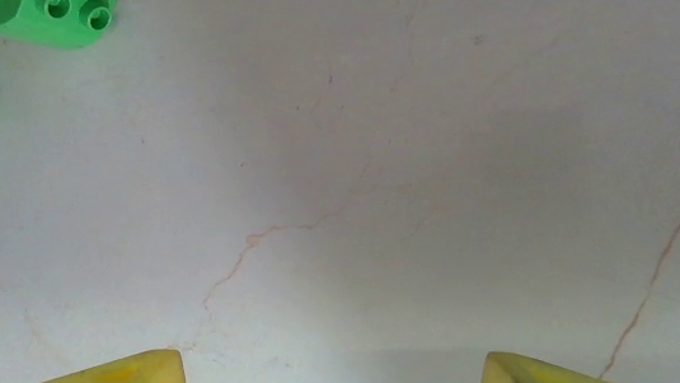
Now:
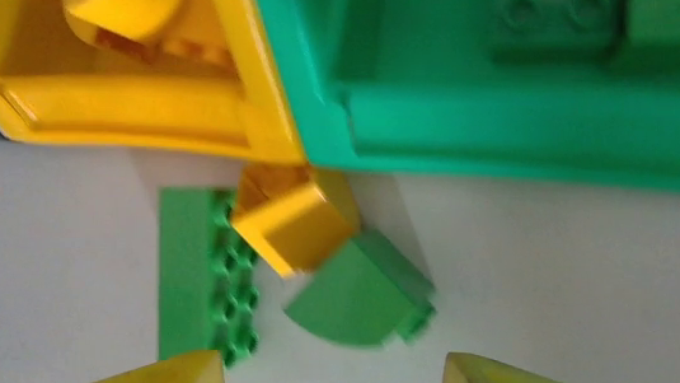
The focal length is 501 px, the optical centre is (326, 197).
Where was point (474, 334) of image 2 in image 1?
[151, 27]
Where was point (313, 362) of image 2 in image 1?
[37, 106]
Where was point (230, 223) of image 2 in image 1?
out of view
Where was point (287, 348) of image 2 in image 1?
[17, 100]
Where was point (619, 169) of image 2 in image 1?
out of view
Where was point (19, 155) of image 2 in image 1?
out of view
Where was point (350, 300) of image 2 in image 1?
out of view
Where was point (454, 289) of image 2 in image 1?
out of view
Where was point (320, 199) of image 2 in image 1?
out of view
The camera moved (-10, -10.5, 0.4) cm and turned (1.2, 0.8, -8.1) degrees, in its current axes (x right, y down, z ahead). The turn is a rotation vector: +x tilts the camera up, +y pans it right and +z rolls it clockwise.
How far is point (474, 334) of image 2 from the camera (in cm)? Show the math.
Match in image 1: (151, 27)
Lens distortion: small
Corrected for the turn = (151, 27) rotated by (-1.2, -0.8, 8.1) degrees = (169, 15)
Shift in y = 15 - 334 = -319 px
Pixels from centre = 15 - 197 = -182 px
Depth = (focal length * move down - pixels from centre * move ahead) / shift = (501 * (-10.5) - (-182) * 0.4) / (-319) = (-5260.5 - (-72.8)) / (-319) = -5187.7 / (-319) = 16.3 cm
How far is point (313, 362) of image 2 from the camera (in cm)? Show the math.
Match in image 1: (37, 106)
Lens distortion: small
Corrected for the turn = (37, 106) rotated by (-1.2, -0.8, 8.1) degrees = (44, 76)
Shift in y = 76 - 362 = -286 px
Pixels from centre = 76 - 197 = -121 px
Depth = (focal length * move down - pixels from centre * move ahead) / shift = (501 * (-10.5) - (-121) * 0.4) / (-286) = (-5260.5 - (-48.4)) / (-286) = -5212.1 / (-286) = 18.2 cm
